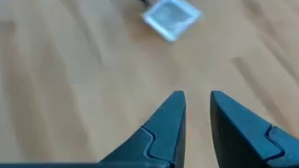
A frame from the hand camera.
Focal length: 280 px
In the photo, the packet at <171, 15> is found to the left of the gripper.
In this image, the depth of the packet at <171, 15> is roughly 35 centimeters.
